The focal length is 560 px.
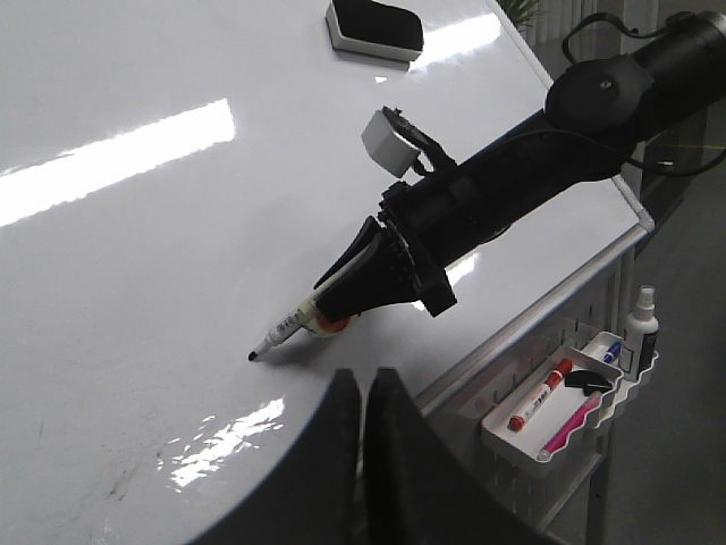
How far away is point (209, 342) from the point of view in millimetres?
416

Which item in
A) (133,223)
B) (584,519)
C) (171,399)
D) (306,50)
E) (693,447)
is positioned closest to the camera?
(171,399)

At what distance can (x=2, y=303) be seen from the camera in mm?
365

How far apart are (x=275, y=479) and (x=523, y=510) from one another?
80.9cm

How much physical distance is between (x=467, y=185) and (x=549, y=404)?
0.41 m

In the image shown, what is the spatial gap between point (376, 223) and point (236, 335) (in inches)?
5.41

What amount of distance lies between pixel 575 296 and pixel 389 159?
1.313 ft

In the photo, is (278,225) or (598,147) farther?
(278,225)

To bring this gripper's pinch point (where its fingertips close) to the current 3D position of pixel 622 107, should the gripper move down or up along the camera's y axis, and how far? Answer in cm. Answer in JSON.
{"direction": "up", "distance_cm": 12.0}

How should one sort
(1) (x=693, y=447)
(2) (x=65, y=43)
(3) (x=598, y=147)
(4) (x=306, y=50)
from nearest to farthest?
(3) (x=598, y=147), (2) (x=65, y=43), (4) (x=306, y=50), (1) (x=693, y=447)

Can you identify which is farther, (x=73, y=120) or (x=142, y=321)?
(x=73, y=120)

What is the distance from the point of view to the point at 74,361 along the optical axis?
1.214 feet

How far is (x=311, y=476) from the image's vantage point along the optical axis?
7.4 cm

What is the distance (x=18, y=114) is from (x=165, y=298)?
0.18m

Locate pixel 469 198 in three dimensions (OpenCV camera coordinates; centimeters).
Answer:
(7.0, -3.4, 37.0)

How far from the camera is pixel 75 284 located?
39.0 cm

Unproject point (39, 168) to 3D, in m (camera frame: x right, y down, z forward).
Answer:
(-0.237, -0.059, 0.412)

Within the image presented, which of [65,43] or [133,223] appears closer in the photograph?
[133,223]

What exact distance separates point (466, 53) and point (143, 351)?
0.54m

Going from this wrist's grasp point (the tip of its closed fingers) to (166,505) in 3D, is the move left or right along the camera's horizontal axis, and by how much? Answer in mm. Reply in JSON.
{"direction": "left", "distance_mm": 126}

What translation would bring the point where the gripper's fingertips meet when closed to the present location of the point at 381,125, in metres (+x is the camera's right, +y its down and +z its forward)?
(0.012, -0.110, 0.230)

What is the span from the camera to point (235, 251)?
457mm

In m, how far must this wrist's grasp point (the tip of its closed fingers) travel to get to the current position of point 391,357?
0.38

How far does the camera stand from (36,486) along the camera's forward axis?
33.5 cm

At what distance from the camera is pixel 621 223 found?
73.4 cm

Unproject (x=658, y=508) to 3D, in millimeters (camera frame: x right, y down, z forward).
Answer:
(684, 599, 1310)

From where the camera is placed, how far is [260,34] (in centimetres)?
56.9
